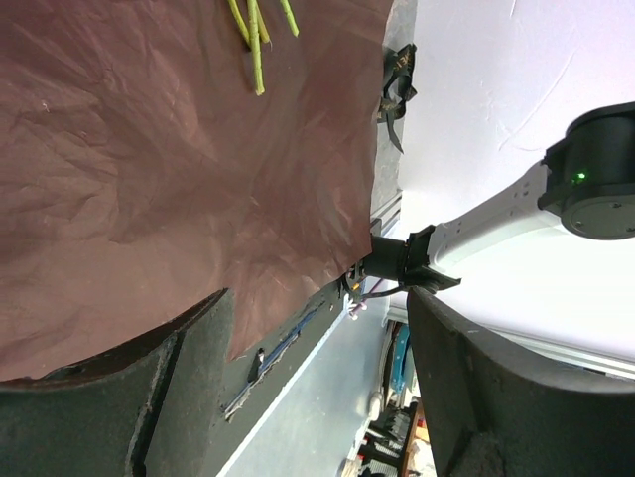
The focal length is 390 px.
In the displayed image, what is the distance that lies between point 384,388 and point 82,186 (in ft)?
2.946

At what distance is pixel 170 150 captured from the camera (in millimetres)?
208

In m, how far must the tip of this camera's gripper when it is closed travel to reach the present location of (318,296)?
0.323

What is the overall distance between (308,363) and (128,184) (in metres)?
0.349

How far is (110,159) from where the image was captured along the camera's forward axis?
0.175 m

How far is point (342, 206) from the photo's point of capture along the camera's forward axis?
42.3 centimetres

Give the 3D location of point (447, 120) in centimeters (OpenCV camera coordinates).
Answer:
(25.1, -24.1, 77.8)

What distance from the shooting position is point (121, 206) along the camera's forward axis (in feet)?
0.608

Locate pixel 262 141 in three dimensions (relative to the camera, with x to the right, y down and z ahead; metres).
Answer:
(-0.046, -0.075, 0.293)

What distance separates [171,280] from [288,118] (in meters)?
0.168

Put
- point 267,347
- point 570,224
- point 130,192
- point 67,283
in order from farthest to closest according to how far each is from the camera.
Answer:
point 267,347 → point 570,224 → point 130,192 → point 67,283

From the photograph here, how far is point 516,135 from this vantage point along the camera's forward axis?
2.439ft

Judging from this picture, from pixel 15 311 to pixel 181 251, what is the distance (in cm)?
9.2

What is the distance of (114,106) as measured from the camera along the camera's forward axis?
0.172 metres

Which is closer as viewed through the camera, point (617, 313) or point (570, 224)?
point (570, 224)

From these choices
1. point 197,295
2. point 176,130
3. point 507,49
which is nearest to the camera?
point 176,130

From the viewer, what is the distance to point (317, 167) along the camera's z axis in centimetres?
37.6

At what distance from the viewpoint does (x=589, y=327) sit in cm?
77.2

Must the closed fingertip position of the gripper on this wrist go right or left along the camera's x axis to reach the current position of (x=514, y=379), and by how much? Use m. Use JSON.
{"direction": "right", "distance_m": 0.032}

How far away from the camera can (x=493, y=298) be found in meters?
0.824

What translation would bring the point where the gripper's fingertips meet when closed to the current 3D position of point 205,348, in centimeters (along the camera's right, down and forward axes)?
(-3.0, 1.1, -4.3)

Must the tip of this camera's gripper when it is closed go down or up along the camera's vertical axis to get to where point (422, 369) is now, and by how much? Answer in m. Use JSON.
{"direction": "down", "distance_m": 0.020}

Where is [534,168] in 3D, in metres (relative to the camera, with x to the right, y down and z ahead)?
(0.203, -0.069, 0.370)

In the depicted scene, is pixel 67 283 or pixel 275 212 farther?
pixel 275 212

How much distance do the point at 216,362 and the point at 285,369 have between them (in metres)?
0.309

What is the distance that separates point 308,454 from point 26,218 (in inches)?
20.18

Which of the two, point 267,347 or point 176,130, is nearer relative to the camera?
point 176,130
